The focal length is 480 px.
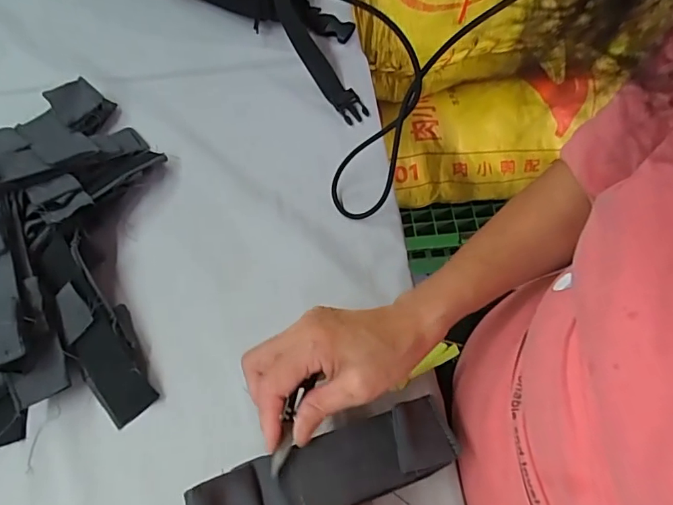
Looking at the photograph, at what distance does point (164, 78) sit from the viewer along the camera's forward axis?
1.884 feet

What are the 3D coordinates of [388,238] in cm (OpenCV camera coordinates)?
(4.9, -1.4, 47.1)

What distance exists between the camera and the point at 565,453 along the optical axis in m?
0.292

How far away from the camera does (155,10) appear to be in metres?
0.635

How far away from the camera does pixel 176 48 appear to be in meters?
0.584

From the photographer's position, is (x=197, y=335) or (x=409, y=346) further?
(x=197, y=335)

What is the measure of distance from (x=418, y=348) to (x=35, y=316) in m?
0.308

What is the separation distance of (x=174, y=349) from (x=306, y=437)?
0.177 m

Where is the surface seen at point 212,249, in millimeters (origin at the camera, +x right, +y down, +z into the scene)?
(-126, -3, 475)

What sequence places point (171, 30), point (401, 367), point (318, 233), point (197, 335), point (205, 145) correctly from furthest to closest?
1. point (171, 30)
2. point (205, 145)
3. point (318, 233)
4. point (197, 335)
5. point (401, 367)

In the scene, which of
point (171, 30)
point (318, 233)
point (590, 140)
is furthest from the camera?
point (171, 30)

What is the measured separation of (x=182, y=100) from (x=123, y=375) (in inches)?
13.06

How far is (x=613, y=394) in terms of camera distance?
252 millimetres

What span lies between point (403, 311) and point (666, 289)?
0.150m

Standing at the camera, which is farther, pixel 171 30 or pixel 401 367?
pixel 171 30

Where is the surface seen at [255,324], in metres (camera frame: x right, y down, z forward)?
(-0.078, 0.068, 0.449)

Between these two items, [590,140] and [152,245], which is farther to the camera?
[152,245]

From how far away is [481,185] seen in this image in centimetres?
103.6

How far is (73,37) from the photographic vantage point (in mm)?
610

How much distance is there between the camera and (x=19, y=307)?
14.57 inches

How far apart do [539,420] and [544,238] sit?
0.132 m

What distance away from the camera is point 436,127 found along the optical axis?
970 mm

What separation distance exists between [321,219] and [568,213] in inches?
8.79
